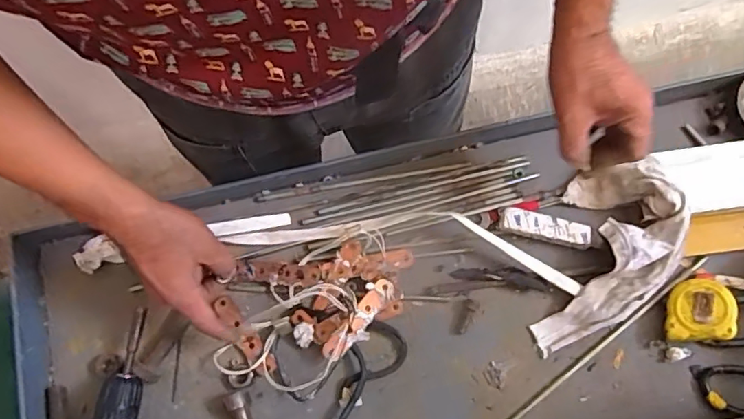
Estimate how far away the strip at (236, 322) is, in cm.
59.4
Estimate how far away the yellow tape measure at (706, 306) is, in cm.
57.5
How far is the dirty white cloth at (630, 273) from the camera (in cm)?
58.4
